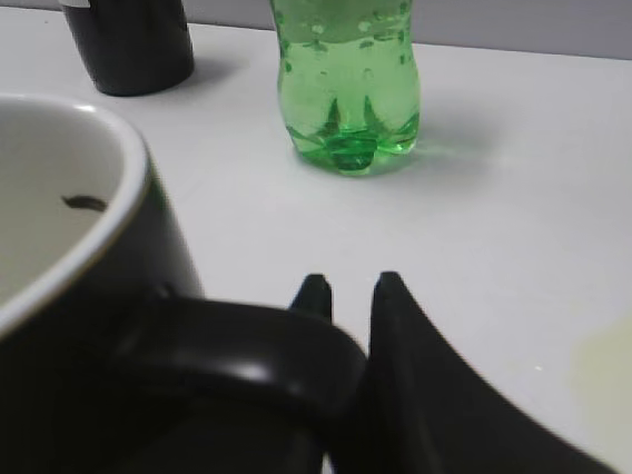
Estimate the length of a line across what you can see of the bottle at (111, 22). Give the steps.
True size ≈ 5.9 cm
Endpoints: (72, 33), (182, 5)
Apparent size = √((182 - 72)² + (33 - 5)²) = 114 px
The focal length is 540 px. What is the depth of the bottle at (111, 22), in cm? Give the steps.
Distance = focal length × true size / apparent size = 540 × 5.9 / 114 = 27.9 cm
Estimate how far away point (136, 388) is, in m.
0.069
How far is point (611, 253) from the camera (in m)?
0.181
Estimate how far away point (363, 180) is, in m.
0.224
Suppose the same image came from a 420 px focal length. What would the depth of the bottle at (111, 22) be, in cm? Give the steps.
Distance = focal length × true size / apparent size = 420 × 5.9 / 114 = 21.7 cm
